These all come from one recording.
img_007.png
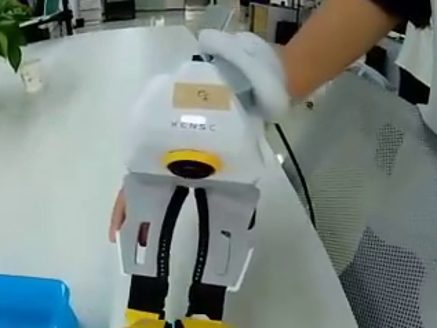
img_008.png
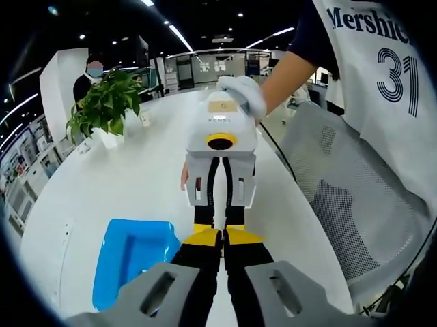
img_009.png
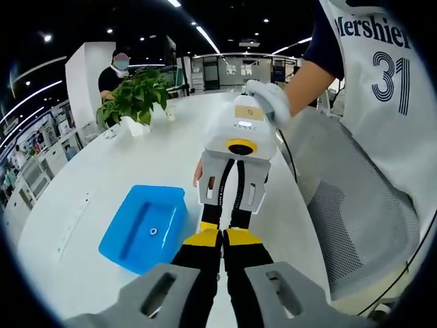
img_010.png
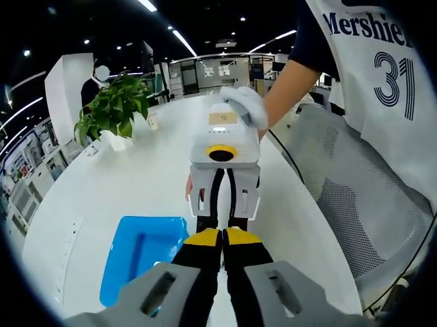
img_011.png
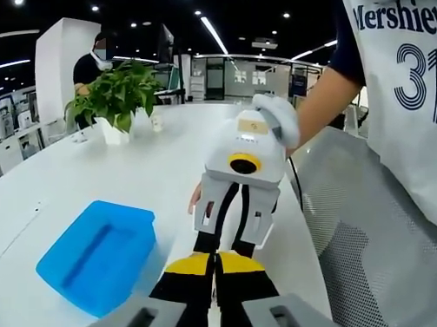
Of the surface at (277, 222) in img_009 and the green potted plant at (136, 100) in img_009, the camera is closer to the surface at (277, 222) in img_009.
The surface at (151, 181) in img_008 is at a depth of 32.6 cm.
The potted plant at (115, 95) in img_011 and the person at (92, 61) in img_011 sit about 107.7 cm from each other.
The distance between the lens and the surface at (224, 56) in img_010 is 486.0 cm.
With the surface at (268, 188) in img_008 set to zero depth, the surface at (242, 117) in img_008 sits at -16.5 cm.
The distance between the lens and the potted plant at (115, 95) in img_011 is 51.2 cm.
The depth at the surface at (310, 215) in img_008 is 21.6 cm.
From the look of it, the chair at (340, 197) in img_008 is 21.0 cm from the camera.
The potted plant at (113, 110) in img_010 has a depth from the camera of 40.6 cm.
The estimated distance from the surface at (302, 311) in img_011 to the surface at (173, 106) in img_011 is 177.9 cm.
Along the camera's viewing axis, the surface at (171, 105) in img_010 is 131.3 cm out.
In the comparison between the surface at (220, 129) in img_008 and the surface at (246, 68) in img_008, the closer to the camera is the surface at (220, 129) in img_008.
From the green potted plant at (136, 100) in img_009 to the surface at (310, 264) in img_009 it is 74.8 cm.
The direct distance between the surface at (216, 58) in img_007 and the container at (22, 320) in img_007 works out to 25.5 cm.
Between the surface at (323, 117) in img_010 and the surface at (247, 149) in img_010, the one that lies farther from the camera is the surface at (323, 117) in img_010.
